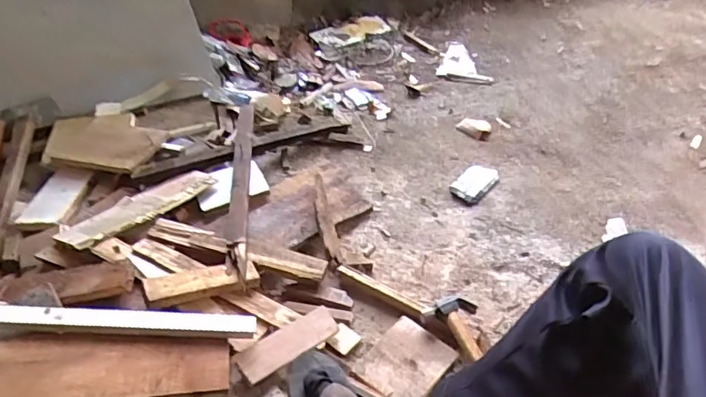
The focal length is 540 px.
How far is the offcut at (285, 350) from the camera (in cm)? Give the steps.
Endpoints: (240, 373), (333, 318)
Actual span ~ 16.6 cm
Apparent span = sqrt((333 - 240)**2 + (373 - 318)**2) = 108 px
Distance from the camera = focal length * actual span / apparent span = 540 * 16.6 / 108 = 83.0 cm
